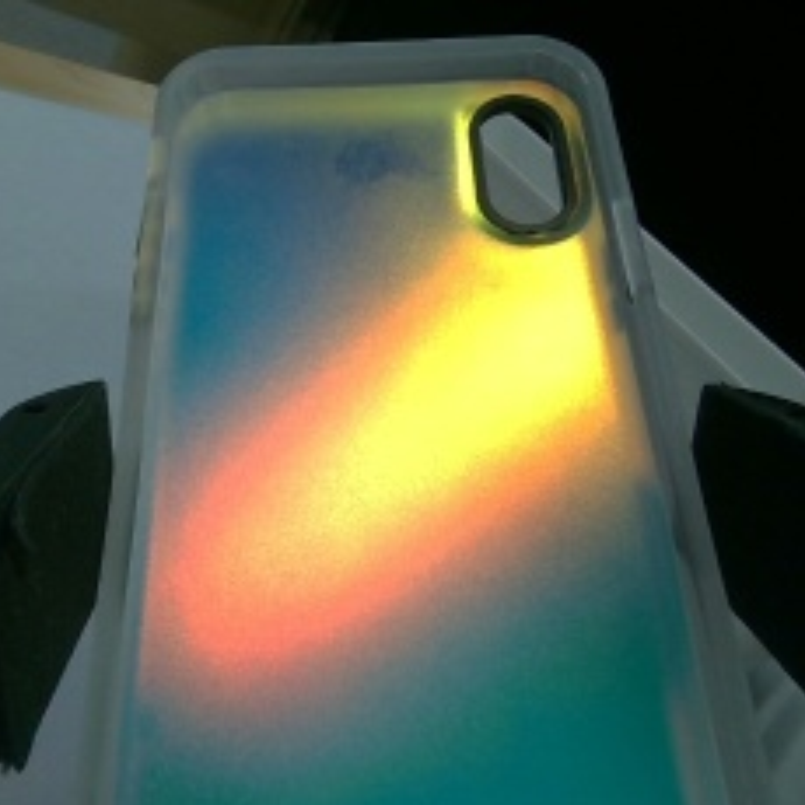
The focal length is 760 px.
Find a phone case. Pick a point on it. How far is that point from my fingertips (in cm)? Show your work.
Where the fingertips would meet: pixel (389, 433), depth: about 11.2 cm
Phone case: pixel (407, 656), depth: about 7.9 cm
Ahead = object depth - fingertip depth = 7.9 - 11.2 = -3.3 cm
Right of the fingertips: about -0.1 cm
Down from the fingertips: about 2.3 cm
Distance = sqrt(ahead^2 + right^2 + down^2) = sqrt((-3.3)^2 + (-0.1)^2 + 2.3^2) = 4.0 cm
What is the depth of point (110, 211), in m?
0.31
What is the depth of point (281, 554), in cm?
8.4
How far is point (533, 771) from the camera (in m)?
0.07
